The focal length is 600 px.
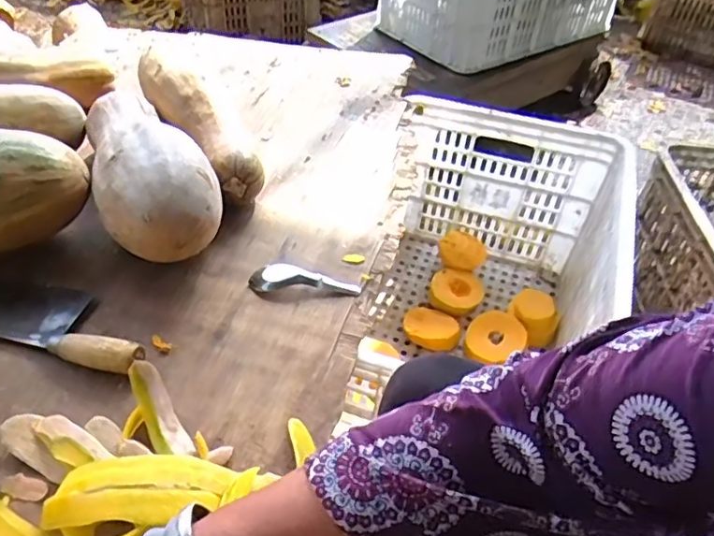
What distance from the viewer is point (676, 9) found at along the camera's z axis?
59.58 inches

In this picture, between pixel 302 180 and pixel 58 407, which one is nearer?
pixel 58 407

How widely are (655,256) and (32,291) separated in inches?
33.30

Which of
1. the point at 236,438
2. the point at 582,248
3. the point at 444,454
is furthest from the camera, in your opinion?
the point at 582,248

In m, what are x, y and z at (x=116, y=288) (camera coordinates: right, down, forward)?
(-0.265, 0.023, 0.640)

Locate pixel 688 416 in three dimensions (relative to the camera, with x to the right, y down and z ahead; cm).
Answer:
(12.1, 5.5, 22.9)

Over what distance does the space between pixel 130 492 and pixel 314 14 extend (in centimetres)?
149.1

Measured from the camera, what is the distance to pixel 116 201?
1.959ft

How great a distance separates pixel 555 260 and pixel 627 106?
66.3 centimetres

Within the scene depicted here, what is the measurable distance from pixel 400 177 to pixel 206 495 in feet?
1.565

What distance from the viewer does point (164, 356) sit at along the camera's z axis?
1.907ft

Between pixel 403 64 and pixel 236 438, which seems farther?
pixel 403 64

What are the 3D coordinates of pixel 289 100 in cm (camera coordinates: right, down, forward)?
(-10.7, -26.3, 93.2)

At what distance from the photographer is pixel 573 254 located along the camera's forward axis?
1011 mm

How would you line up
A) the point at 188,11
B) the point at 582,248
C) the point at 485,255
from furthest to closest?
the point at 188,11 → the point at 485,255 → the point at 582,248

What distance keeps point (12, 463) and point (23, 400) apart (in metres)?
0.064

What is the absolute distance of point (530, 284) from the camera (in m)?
1.053

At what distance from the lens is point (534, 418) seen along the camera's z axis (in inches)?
11.29

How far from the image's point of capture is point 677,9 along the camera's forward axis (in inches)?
59.65

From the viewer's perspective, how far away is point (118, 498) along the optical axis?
439 mm

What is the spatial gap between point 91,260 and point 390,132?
446mm

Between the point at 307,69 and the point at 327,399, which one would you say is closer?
the point at 327,399

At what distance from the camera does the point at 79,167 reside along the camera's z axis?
25.51 inches
